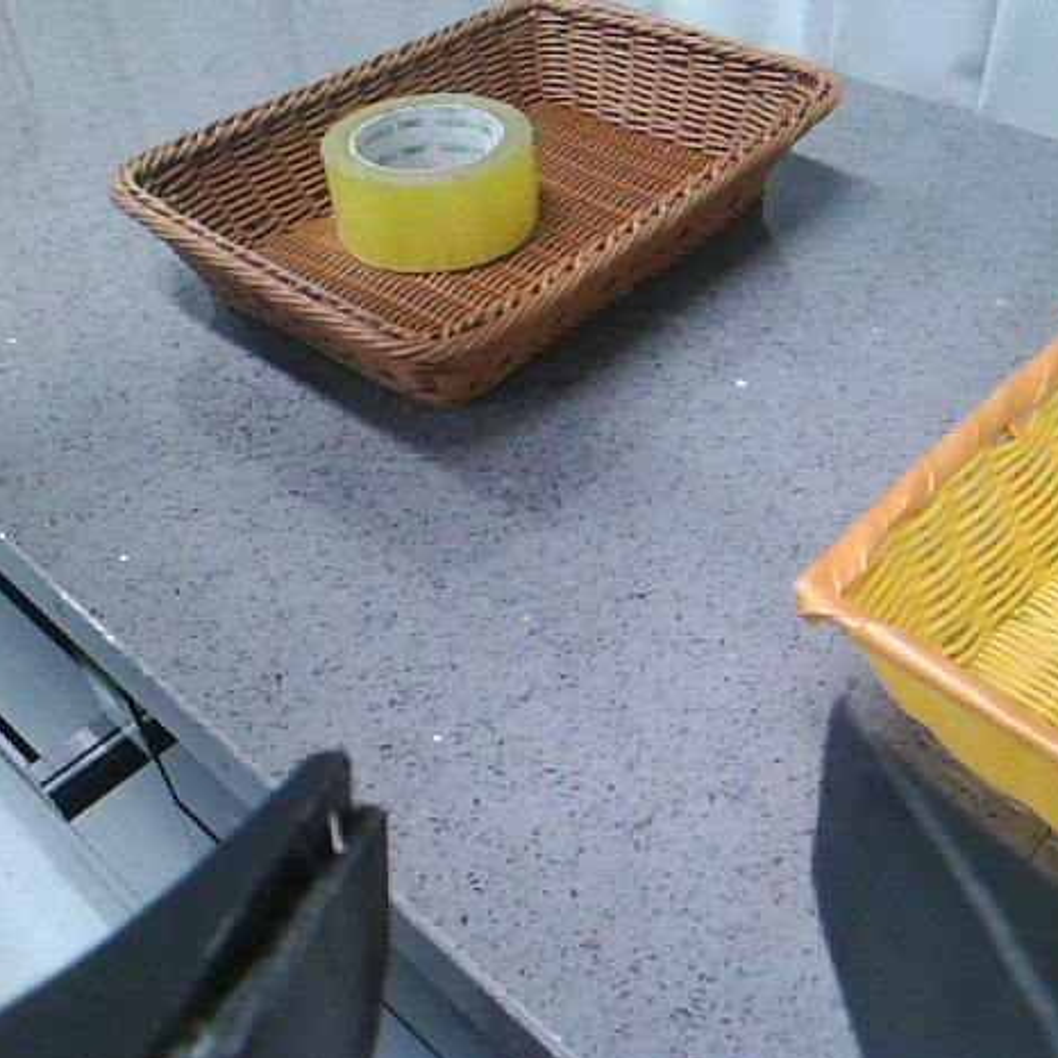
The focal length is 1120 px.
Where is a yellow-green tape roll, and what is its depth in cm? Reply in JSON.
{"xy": [475, 205], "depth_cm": 56.4}
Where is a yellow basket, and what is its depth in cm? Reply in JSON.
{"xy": [1050, 591], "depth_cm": 42.1}
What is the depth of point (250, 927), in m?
0.080
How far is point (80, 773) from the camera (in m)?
0.648
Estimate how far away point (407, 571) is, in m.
0.452
